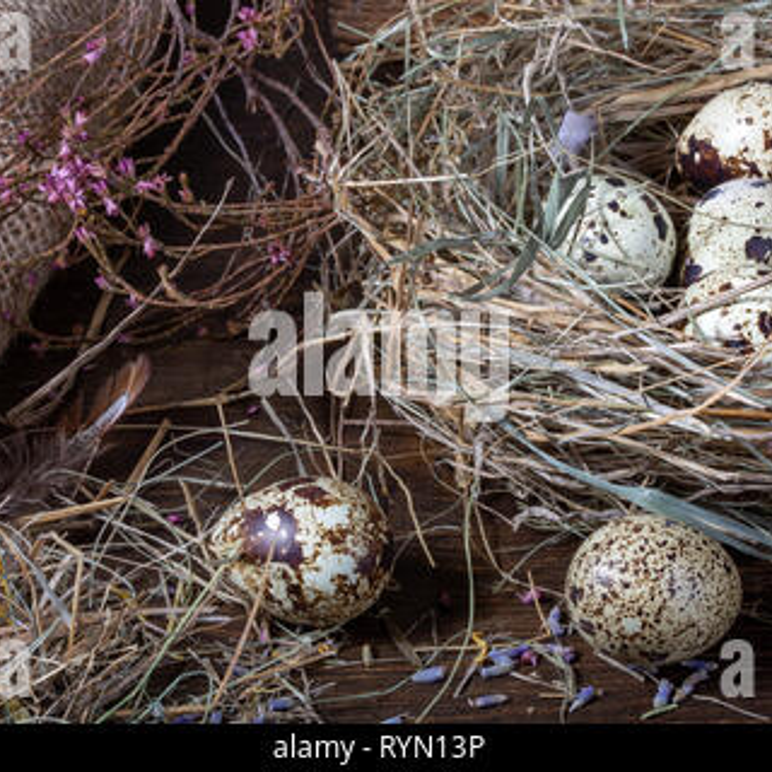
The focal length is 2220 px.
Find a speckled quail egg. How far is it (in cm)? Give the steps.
Location: (307, 551)
Opposite edges: (213, 529), (389, 568)
Apparent size = sqrt((389 - 213)**2 + (568 - 529)**2) = 180 px
Actual size ~ 3.2 cm
Distance from the camera = focal length * actual size / apparent size = 2220 * 3.2 / 180 = 39.5 cm
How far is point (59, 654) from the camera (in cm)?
39.6
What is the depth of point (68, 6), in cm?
47.9
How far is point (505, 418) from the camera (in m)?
0.411
